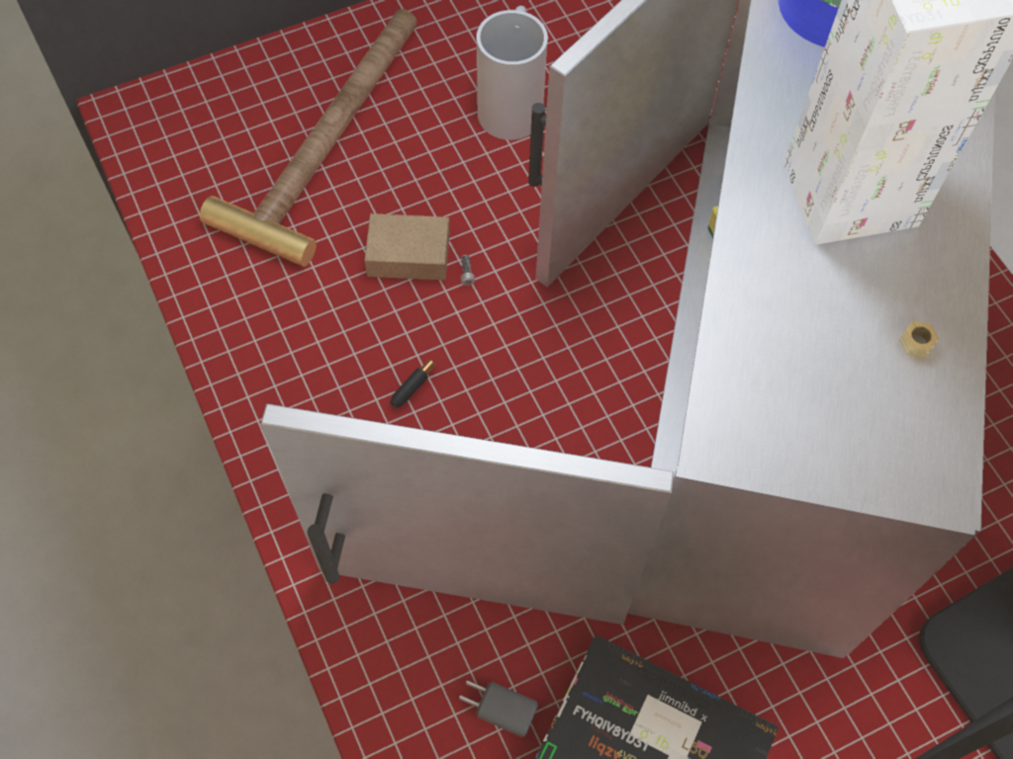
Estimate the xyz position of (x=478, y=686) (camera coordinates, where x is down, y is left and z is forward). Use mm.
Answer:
(241, 22, 948)

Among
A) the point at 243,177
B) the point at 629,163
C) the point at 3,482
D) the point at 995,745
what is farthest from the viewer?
the point at 3,482

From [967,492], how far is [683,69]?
489mm

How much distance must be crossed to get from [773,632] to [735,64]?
523 mm

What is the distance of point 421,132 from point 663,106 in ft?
0.854

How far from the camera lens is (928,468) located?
2.393 ft

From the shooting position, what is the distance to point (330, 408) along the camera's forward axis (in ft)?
3.502

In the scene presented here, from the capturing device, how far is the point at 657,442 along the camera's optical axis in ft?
3.444

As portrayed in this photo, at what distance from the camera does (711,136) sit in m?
1.200

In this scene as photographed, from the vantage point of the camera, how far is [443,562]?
0.919 m

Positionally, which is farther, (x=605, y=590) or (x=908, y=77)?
(x=605, y=590)

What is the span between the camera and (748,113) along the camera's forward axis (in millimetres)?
850

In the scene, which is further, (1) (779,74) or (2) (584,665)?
(2) (584,665)

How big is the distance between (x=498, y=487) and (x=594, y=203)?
15.80 inches

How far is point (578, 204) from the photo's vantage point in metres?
1.052

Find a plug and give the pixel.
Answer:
(412, 384)

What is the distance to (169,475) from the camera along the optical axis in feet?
6.036

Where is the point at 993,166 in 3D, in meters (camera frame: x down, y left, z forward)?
(-0.374, -0.855, 2.123)
